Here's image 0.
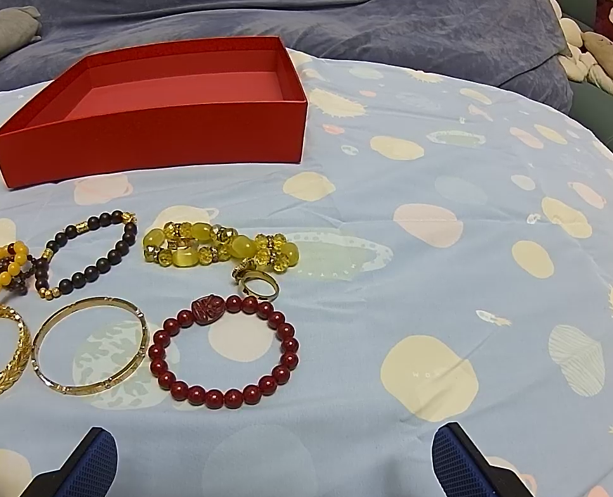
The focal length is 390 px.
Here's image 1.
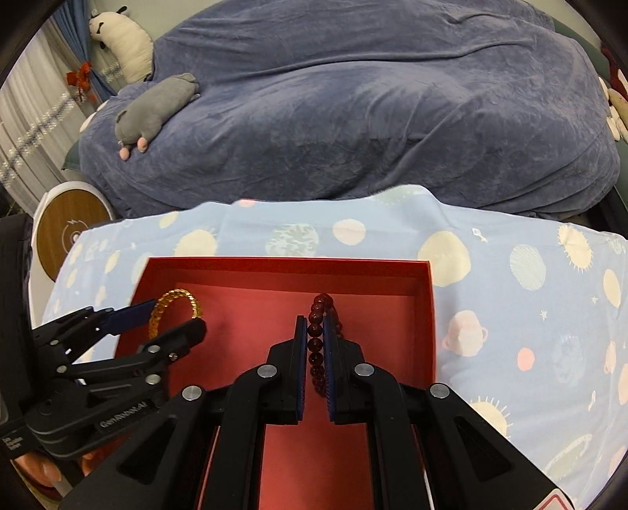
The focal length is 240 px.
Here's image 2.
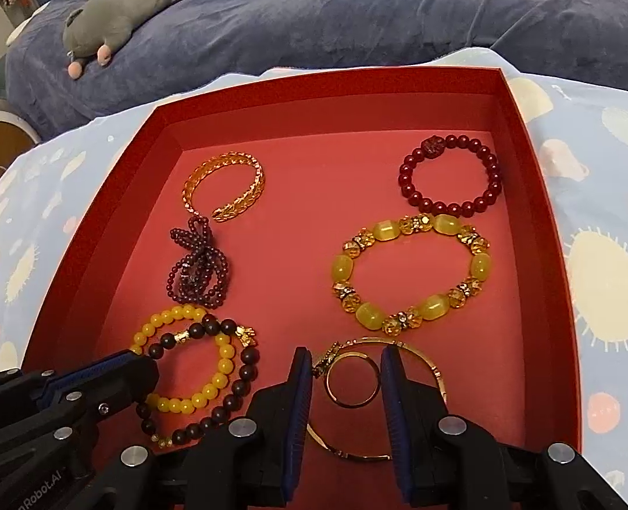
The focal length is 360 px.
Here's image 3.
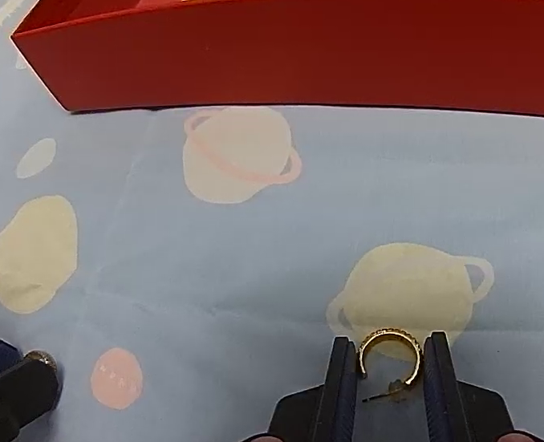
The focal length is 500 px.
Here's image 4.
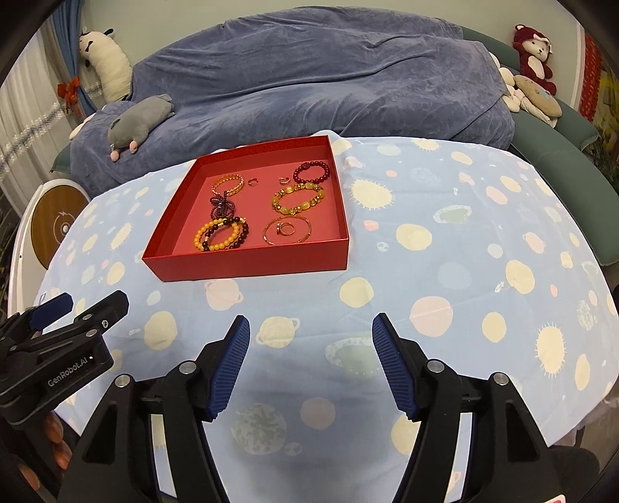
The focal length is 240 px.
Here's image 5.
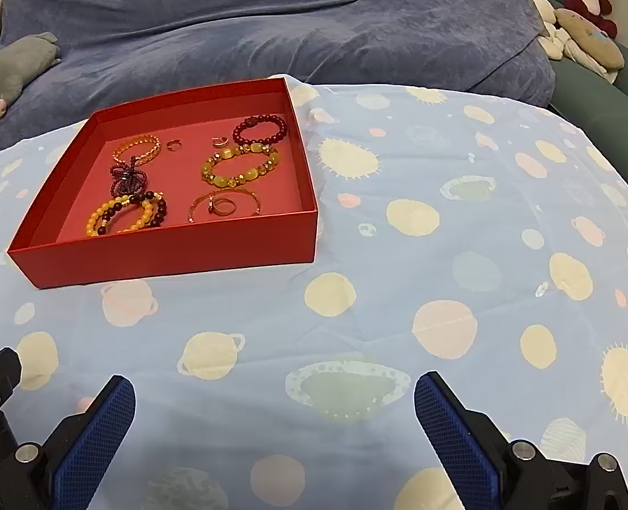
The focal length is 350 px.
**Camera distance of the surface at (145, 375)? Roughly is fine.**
It's 19 cm away.

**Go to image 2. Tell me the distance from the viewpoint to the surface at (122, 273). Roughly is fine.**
22 cm or so.

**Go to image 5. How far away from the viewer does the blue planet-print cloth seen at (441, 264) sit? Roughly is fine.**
The camera is 25 cm from the blue planet-print cloth seen at (441, 264).

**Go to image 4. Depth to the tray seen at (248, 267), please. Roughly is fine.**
It's 25 cm away.

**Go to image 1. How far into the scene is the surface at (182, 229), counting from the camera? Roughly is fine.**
Maybe 28 cm.

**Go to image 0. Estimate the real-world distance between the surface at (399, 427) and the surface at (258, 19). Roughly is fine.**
Estimated: 107 cm.

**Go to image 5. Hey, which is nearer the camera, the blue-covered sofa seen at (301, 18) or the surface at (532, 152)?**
The surface at (532, 152), it seems.

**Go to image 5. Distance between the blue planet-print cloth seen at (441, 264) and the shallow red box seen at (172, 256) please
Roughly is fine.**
Looks like 20 cm.

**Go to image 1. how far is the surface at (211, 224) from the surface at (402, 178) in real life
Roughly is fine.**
Looks like 54 cm.

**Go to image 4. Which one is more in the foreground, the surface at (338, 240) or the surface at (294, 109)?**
That's the surface at (338, 240).

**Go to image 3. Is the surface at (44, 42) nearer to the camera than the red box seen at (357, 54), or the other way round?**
The red box seen at (357, 54), it seems.

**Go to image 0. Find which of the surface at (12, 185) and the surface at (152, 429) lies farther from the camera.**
The surface at (12, 185), I'd say.

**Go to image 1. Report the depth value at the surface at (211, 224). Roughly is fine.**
26 cm or so.

